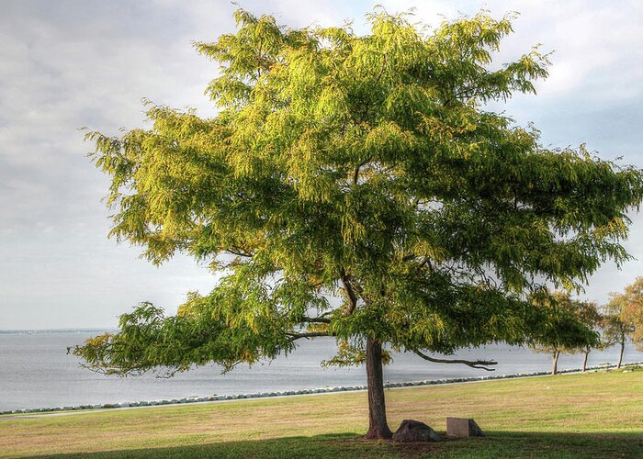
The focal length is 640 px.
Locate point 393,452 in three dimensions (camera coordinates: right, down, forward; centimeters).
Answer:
(158, 489, 1404)

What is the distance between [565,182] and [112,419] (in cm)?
2413

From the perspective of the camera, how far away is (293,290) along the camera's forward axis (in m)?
13.3

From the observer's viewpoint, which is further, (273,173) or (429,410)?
(429,410)

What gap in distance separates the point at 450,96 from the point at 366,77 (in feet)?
9.72

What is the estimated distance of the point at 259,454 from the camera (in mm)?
14953

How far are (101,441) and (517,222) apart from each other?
1626 centimetres

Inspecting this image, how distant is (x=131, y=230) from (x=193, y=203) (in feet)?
12.0

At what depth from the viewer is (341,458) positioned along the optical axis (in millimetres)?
13656

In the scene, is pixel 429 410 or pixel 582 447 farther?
pixel 429 410

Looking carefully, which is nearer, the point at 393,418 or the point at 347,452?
the point at 347,452

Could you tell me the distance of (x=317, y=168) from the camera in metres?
11.9

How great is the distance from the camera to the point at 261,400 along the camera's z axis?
3884 cm

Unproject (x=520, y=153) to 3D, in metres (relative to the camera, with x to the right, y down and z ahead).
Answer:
(4.12, -1.57, 13.25)

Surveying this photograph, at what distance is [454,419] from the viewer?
16859 mm

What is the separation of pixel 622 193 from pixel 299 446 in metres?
9.64

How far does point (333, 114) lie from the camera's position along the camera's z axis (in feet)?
42.9

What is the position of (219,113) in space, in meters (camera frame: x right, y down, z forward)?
(-2.65, -3.04, 16.70)

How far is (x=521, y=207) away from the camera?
14.3 meters

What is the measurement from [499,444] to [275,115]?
362 inches

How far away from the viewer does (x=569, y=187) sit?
545 inches
